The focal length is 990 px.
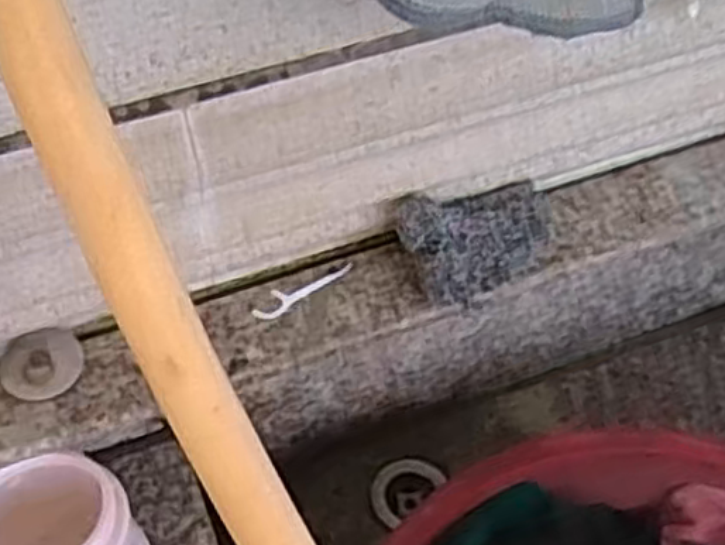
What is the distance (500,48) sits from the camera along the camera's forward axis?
52.3 centimetres

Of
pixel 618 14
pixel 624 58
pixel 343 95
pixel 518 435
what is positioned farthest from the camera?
pixel 518 435

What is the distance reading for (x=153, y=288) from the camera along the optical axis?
11.02 inches

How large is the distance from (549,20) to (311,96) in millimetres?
125

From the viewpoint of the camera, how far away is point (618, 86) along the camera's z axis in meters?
0.59

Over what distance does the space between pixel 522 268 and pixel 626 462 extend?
0.14 metres

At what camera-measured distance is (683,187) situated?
64.4cm

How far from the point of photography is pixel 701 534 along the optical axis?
23.97 inches

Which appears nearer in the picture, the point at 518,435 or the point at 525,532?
the point at 525,532

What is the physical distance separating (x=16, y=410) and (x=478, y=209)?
292 millimetres

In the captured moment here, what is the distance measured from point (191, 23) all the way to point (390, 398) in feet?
1.20

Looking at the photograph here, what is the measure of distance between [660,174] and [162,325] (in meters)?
0.45

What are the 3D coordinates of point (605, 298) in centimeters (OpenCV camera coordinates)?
(18.2, 2.0, 75.4)

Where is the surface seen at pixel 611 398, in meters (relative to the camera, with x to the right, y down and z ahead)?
(0.193, 0.098, 0.782)

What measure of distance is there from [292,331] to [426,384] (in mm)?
195

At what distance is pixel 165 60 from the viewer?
1.514 feet

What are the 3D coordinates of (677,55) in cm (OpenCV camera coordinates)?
(18.0, -12.4, 58.2)

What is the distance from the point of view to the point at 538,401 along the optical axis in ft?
2.57

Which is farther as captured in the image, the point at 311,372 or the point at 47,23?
the point at 311,372

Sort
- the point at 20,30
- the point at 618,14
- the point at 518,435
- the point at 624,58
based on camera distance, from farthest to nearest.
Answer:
the point at 518,435
the point at 624,58
the point at 618,14
the point at 20,30

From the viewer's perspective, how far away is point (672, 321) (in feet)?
2.67

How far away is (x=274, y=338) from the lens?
572 millimetres

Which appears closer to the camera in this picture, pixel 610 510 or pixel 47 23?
pixel 47 23
